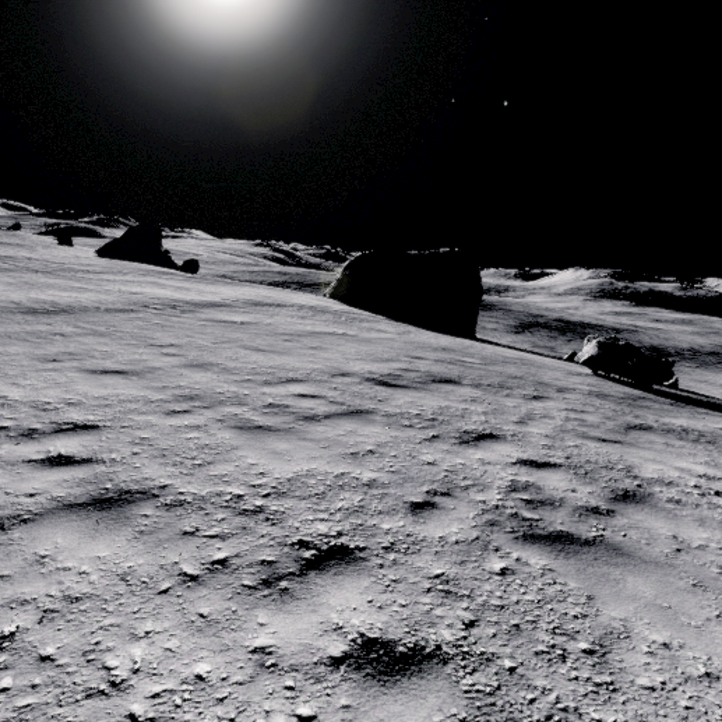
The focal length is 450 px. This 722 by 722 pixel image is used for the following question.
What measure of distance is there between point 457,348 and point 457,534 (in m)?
12.9

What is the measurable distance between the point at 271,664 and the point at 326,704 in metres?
0.41

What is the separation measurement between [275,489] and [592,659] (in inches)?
122

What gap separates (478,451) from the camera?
6427 mm

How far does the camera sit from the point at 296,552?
371 cm

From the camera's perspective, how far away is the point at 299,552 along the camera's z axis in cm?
372

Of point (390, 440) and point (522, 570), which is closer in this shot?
point (522, 570)

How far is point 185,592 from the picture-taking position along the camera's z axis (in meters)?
3.15

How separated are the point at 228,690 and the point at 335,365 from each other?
29.5 feet

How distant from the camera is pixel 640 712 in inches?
102

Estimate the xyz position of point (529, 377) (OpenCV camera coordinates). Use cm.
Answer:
(486, 50, 1285)

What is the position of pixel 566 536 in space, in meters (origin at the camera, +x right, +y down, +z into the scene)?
(2.03, 1.74, 4.39)

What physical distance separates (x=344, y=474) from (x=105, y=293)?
1938 cm

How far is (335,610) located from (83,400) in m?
5.77

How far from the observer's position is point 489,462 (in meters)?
6.05

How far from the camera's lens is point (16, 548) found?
3.44 meters

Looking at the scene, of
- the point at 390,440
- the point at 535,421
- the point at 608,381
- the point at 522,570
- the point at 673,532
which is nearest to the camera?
the point at 522,570

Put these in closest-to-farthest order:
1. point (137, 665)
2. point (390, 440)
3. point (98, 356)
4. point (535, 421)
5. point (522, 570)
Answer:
point (137, 665) → point (522, 570) → point (390, 440) → point (535, 421) → point (98, 356)

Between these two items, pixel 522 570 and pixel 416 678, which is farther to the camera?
pixel 522 570

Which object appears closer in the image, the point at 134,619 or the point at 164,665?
the point at 164,665

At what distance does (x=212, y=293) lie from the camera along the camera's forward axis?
985 inches

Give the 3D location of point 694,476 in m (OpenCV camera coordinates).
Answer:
(4.83, 1.69, 6.44)

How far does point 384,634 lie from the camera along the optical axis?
2.93 metres
